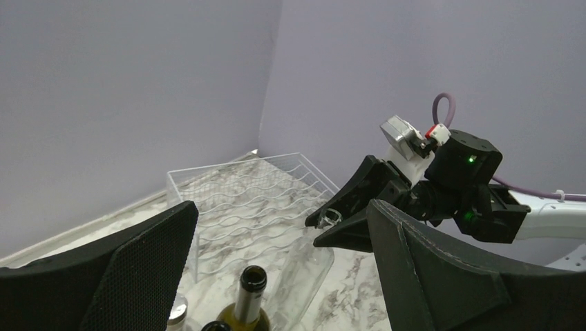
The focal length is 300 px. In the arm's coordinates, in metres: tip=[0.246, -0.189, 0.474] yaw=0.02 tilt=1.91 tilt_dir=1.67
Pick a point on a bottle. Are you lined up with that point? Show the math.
Bottle: at (242, 314)
Going straight down, the gripper lands: below the image
Error right in the image ≈ -0.003 m
Error up in the image ≈ 0.090 m
Image right, in the arm's axes = (cos(yaw), sin(yaw)) = (cos(0.02), sin(0.02)) = (1.000, 0.020)
Image up, in the arm's axes = (-sin(yaw), cos(yaw)) = (-0.020, 1.000)
Move = error right × image right + error up × image up = -0.003 × (1.000, 0.020) + 0.090 × (-0.020, 1.000) = (-0.005, 0.090) m
Goal = tip + move = (0.246, -0.189) + (-0.005, 0.090) = (0.241, -0.099) m
Length of the move = √((-0.005)² + 0.090²) = 0.090 m
Lined up (within 0.02 m)? 0.090 ≥ 0.02, so no
